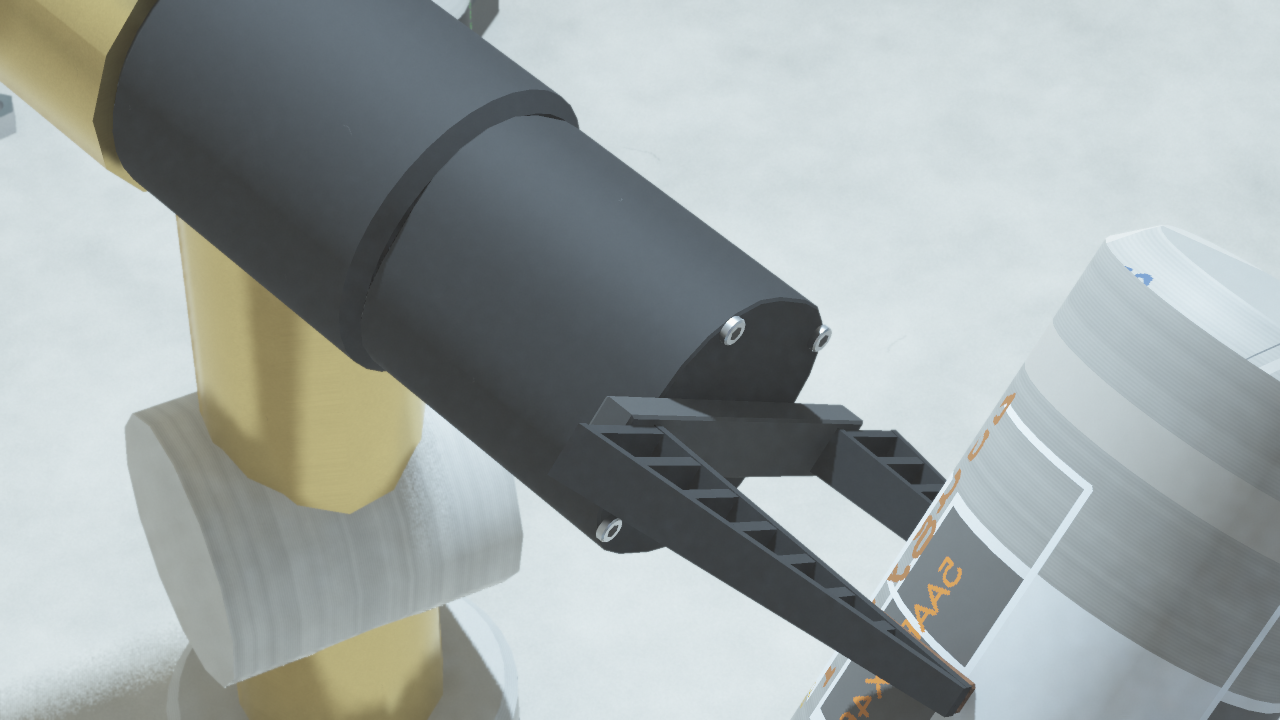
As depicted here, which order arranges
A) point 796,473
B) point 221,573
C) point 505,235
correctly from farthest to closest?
point 221,573 > point 796,473 > point 505,235

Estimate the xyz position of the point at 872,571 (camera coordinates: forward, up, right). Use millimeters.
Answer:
(972, -71, 78)

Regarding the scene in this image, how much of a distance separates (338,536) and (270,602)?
26mm

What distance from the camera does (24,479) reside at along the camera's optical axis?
3.308 ft

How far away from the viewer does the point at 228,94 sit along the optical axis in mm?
500

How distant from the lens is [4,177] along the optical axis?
1.138m

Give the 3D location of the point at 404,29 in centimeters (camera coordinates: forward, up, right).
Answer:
(50.2, 5.7, -4.1)

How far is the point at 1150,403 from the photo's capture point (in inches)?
16.52

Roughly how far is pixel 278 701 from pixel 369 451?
0.105m

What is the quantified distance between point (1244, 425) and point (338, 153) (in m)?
0.162

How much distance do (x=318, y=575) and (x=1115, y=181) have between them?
45.0 centimetres

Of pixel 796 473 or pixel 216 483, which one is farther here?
pixel 216 483

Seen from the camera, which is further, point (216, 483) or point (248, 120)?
point (216, 483)

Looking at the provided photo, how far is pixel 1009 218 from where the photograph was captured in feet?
3.659

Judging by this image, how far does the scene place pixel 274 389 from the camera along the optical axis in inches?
30.12

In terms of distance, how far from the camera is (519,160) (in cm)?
48.5

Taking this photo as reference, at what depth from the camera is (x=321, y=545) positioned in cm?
79.6

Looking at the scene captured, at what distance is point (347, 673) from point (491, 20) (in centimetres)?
44.1

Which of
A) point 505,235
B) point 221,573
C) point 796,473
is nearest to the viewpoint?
point 505,235

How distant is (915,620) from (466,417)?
3.54 inches

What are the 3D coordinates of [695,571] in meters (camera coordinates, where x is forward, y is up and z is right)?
(0.972, -0.071, 0.019)

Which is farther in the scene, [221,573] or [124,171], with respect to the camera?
[221,573]

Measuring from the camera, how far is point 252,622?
0.795 m
